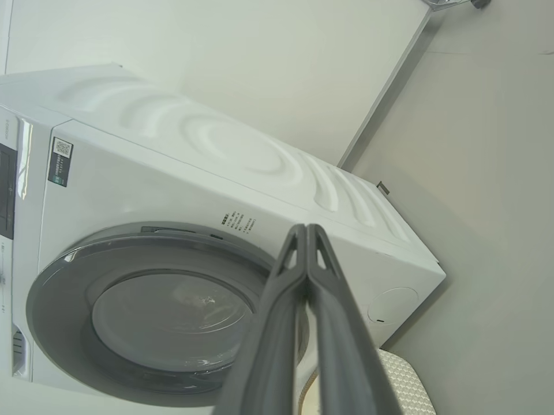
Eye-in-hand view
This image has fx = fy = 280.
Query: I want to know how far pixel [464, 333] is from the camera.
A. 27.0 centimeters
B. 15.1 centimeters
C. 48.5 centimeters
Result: C
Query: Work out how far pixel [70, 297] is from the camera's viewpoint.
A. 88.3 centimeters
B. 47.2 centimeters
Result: B
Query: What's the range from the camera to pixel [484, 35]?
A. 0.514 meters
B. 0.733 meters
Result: B
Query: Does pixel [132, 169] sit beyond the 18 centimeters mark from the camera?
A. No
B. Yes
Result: B
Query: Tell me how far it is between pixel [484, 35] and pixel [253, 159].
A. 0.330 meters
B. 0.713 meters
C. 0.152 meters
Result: B
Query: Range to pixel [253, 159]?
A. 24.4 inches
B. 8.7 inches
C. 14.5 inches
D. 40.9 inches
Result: A
